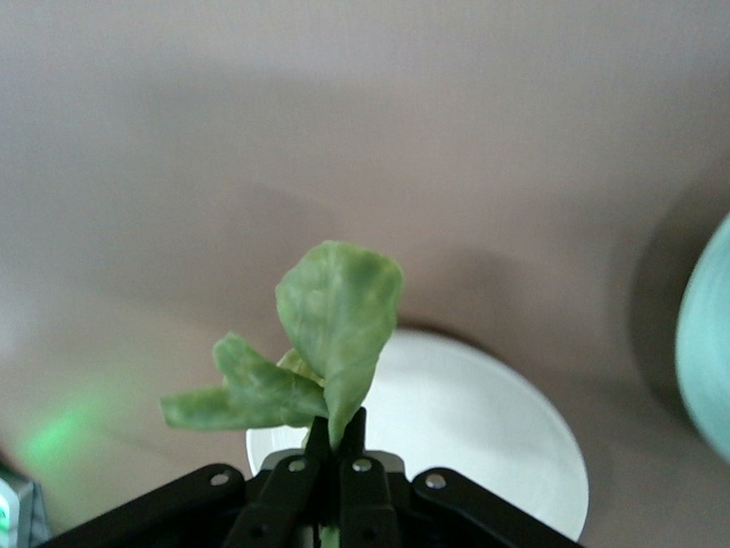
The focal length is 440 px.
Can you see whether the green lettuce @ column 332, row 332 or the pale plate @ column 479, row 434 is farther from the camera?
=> The pale plate.
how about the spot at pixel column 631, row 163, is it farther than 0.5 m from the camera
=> No.
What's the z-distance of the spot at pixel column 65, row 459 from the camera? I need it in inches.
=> 14.6 in.
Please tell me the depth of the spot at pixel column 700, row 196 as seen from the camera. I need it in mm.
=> 182 mm.
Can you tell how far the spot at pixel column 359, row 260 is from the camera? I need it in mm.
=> 151 mm.
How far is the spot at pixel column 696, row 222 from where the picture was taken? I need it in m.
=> 0.186 m.
